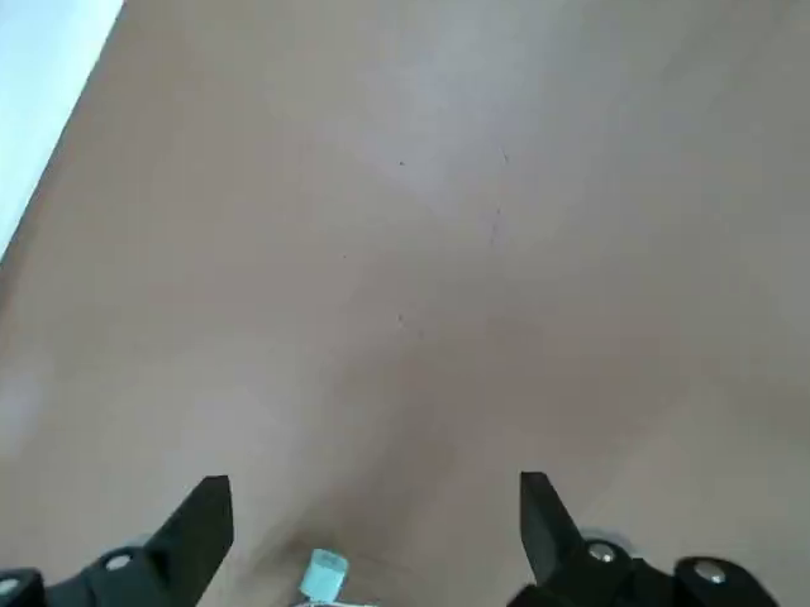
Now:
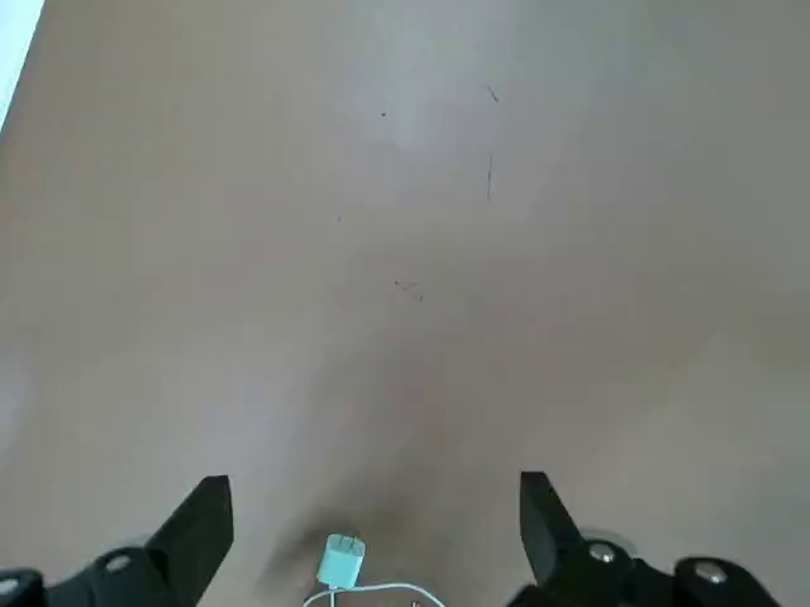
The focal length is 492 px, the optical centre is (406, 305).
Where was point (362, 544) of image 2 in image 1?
[345, 560]
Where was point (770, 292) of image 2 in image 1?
[751, 357]
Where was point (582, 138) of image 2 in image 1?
[583, 199]
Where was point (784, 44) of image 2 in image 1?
[775, 130]
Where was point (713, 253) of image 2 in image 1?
[699, 316]
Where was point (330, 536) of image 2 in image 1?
[315, 551]
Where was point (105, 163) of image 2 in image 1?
[140, 186]
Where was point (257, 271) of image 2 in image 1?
[270, 295]
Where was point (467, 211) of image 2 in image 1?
[470, 257]
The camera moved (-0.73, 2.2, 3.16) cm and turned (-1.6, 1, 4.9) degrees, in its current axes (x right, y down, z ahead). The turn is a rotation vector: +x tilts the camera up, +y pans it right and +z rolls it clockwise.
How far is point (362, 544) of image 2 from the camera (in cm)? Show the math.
Match in image 1: (345, 560)
Lens distortion: small
Without the rotation = (345, 560) rotated by (1.6, -1, -4.9) degrees = (358, 548)
Parallax in x = 358 − 362 = -4 px, too small to triangulate
Depth ≈ 53.6 cm
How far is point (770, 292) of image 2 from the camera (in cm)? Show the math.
Match in image 1: (751, 357)
Lens distortion: small
Without the rotation = (751, 357) rotated by (1.6, -1, -4.9) degrees = (740, 314)
Parallax in x = 740 − 770 = -30 px
Pixels from centre = 740 − 406 = 334 px
Depth = (focal length × move right − pixels from centre × move ahead) ÷ parallax = (492 × (-0.73) − 334 × 3.16) ÷ (-30) = (-359.16 − 1055.44) ÷ (-30) = -1414.6 ÷ (-30) = 47.2 cm
